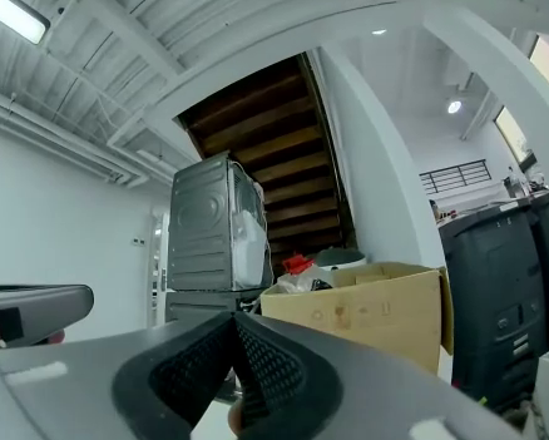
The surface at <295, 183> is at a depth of 208.3 cm.
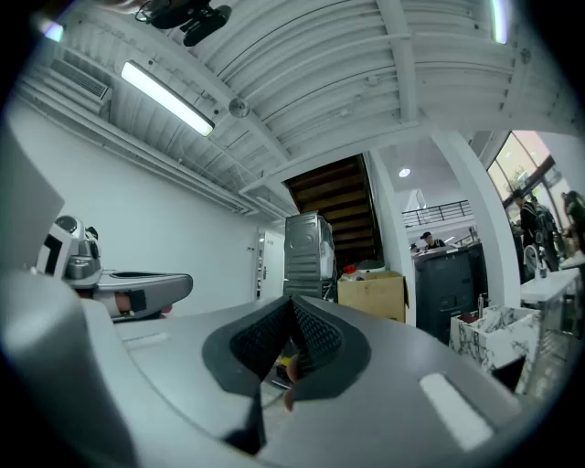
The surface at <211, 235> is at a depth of 229.1 cm.
